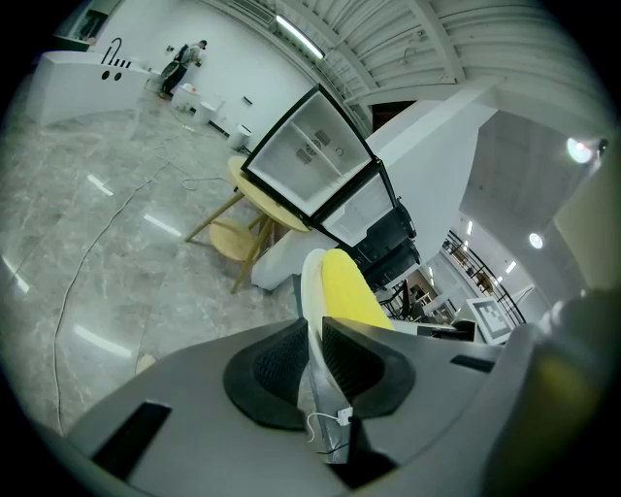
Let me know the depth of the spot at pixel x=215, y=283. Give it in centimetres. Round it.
Around 90 cm.
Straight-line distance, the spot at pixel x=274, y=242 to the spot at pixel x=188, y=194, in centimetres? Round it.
Around 97 cm.
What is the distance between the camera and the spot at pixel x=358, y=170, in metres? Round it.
Around 0.64 m.
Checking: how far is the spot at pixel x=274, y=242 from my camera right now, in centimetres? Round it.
Around 124 cm.
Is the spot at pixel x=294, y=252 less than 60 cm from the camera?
No.
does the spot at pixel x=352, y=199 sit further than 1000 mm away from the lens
No.
